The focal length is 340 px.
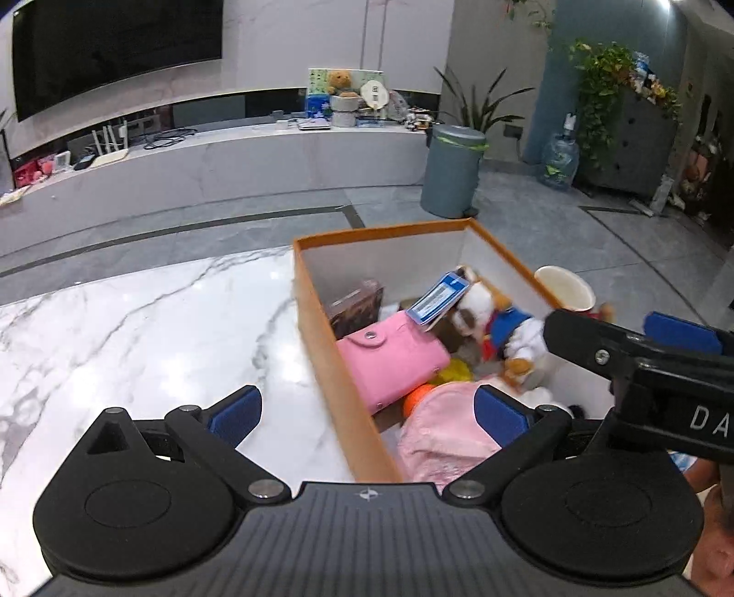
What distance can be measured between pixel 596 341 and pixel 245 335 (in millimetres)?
350

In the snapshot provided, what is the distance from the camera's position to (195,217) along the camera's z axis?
1.353 metres

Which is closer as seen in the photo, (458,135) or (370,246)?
(370,246)

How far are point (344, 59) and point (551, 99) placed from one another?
1.425 m

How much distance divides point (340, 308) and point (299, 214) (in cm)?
116.6

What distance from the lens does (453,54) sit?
4.871 feet

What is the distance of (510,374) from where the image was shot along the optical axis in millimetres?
257

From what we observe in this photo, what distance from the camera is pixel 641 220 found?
194.8 centimetres

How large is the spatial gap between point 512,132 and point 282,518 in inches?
95.26

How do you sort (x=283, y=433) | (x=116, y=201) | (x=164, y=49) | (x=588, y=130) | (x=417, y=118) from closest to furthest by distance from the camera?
(x=283, y=433) < (x=164, y=49) < (x=116, y=201) < (x=417, y=118) < (x=588, y=130)

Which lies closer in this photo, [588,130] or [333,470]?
[333,470]

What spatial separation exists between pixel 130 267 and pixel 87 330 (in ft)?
2.962

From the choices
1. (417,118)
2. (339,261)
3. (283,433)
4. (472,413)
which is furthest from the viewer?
(417,118)

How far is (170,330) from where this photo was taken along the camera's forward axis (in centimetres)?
36.4

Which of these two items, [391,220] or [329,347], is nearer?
[329,347]

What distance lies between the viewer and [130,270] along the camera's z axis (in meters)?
1.054

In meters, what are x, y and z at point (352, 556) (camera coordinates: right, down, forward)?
(-0.002, 0.040, 0.042)

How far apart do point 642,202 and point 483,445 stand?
128.04 inches

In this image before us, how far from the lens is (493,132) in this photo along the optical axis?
1.895 metres

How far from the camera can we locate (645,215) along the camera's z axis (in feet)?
6.800

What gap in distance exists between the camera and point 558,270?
1.190ft

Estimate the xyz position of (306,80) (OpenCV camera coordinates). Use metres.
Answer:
(-0.294, -1.091, 1.422)

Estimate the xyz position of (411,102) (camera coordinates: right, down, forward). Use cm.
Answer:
(25.4, -109.4, 164.5)
